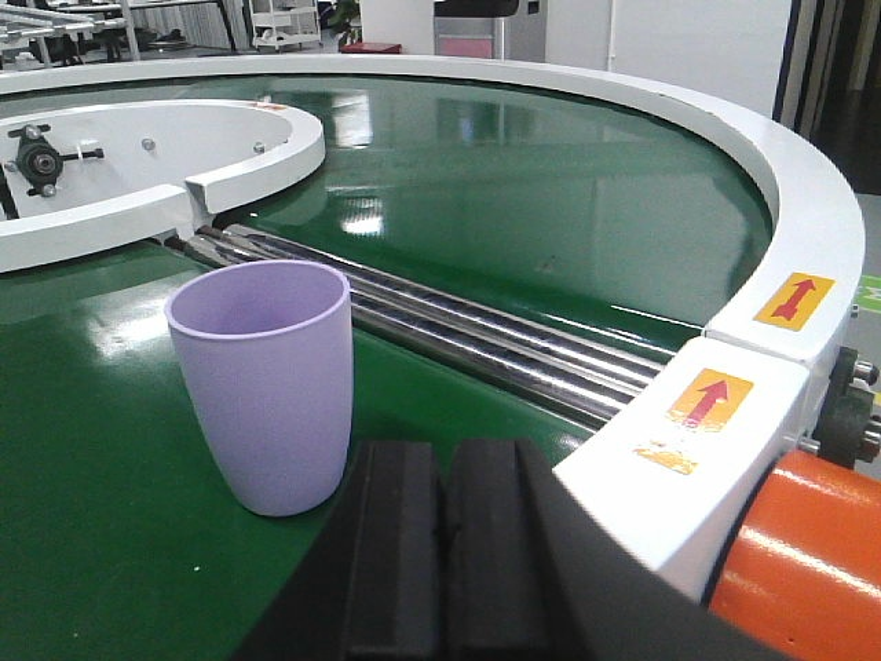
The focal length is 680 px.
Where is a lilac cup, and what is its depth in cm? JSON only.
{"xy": [263, 387], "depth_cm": 27.0}
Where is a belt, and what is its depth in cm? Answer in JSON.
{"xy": [83, 523], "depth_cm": 31.6}
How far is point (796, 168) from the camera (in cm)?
63.6
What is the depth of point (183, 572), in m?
0.288
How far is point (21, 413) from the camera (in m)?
0.397
